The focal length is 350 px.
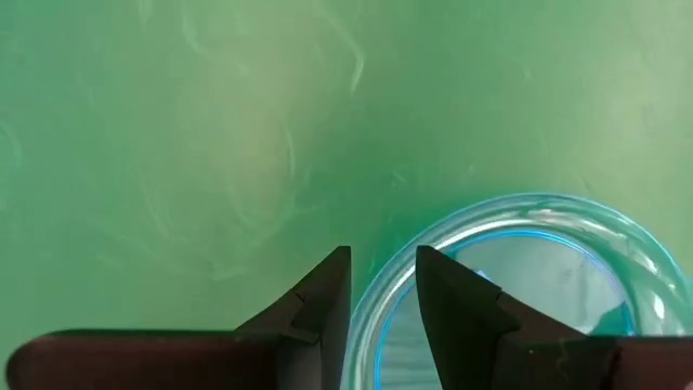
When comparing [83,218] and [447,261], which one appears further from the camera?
[83,218]

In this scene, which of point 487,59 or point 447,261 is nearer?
point 447,261

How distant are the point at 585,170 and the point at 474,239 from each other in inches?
2.42

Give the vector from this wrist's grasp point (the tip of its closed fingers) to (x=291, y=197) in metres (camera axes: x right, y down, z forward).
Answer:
(-0.034, -0.019, 0.037)

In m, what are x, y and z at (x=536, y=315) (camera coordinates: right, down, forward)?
(0.035, 0.022, 0.064)

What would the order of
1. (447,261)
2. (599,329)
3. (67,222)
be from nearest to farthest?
1. (447,261)
2. (67,222)
3. (599,329)

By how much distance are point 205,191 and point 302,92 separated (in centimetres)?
5.6

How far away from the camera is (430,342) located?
91mm

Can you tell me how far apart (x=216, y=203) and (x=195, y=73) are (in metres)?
0.052

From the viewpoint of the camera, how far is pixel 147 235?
0.466 feet

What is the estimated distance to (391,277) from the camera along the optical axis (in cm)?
15.4

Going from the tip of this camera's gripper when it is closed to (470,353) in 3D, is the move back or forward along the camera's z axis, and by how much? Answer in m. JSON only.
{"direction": "back", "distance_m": 0.041}

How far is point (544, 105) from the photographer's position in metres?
0.154

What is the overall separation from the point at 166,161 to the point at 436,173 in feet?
0.367

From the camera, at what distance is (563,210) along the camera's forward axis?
0.159 meters

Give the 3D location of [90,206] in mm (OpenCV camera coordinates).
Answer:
(-103, 3, 138)

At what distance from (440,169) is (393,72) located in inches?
1.79

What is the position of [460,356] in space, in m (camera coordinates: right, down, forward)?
(0.023, 0.033, 0.073)

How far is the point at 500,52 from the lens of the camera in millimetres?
149

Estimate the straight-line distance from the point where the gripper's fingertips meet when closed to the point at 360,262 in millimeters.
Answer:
45

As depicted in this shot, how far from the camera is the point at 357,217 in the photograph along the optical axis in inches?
5.94

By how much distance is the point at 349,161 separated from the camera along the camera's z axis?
14.8cm

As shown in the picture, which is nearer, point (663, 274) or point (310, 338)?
point (310, 338)

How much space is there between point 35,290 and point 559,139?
0.231m

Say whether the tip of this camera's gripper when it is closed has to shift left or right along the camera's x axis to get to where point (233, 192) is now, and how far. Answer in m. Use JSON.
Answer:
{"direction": "left", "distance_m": 0.058}

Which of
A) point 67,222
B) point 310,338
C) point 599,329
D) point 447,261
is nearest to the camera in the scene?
point 310,338

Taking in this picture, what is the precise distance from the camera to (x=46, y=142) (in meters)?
0.133
